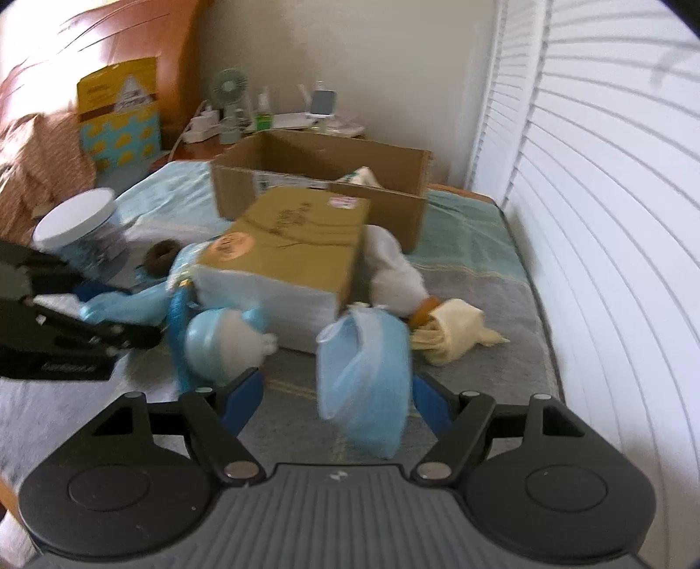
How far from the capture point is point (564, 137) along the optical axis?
9.72 inches

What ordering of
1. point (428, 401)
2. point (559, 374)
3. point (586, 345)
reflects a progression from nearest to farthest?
1. point (428, 401)
2. point (586, 345)
3. point (559, 374)

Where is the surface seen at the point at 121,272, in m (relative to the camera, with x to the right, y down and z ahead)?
(-0.220, -0.029, 0.277)

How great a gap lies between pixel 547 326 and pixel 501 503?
0.902 ft

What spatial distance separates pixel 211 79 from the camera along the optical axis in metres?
0.844

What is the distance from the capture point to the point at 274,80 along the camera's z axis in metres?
0.836

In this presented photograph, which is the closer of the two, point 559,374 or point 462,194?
point 559,374

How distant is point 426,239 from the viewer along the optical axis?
329mm

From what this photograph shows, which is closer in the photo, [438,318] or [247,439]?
[247,439]

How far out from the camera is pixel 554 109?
262mm

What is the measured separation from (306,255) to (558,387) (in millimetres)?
219

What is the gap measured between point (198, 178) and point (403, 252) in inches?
13.35

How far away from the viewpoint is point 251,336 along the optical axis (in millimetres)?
182

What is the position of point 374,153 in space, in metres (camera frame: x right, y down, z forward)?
(0.044, -0.183, 0.376)

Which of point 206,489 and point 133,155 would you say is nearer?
point 206,489

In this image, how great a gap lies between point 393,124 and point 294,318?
885mm

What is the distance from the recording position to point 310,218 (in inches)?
9.19

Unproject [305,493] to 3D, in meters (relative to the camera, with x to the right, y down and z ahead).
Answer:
(-0.006, 0.033, 0.049)

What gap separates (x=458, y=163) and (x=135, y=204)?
871 millimetres

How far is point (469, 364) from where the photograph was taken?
21.3cm

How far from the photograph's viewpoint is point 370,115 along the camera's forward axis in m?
0.865

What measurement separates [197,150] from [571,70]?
2.683 ft

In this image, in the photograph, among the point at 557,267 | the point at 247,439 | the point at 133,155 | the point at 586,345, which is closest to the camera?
the point at 247,439
